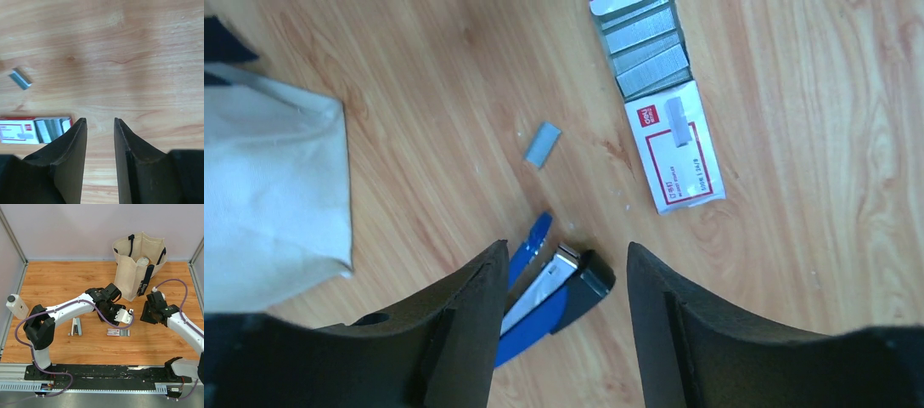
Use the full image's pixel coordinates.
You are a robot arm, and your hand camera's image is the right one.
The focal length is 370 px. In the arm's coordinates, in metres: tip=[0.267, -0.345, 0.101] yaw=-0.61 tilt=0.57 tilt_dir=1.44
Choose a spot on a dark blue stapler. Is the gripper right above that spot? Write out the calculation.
Dark blue stapler: at (548, 293)
Where the gripper would land: (609, 182)
Gap right in the picture ≈ -0.032 m
Gap up in the picture ≈ -0.074 m
Picture right, in the arm's axes = (cos(yaw), sin(yaw)) = (cos(-0.61), sin(-0.61)) = (0.820, -0.573)
Picture up, in the arm's axes = (-sin(yaw), cos(yaw)) = (0.573, 0.820)
Move = gap right × picture right + gap up × picture up = -0.032 × (0.820, -0.573) + (-0.074) × (0.573, 0.820) = (-0.069, -0.042) m
Goal = tip + move = (0.267, -0.345) + (-0.069, -0.042) = (0.198, -0.387) m
Length of the move = √((-0.069)² + (-0.042)²) = 0.081 m
Lined up (within 0.02 m)? 0.081 ≥ 0.02, so no
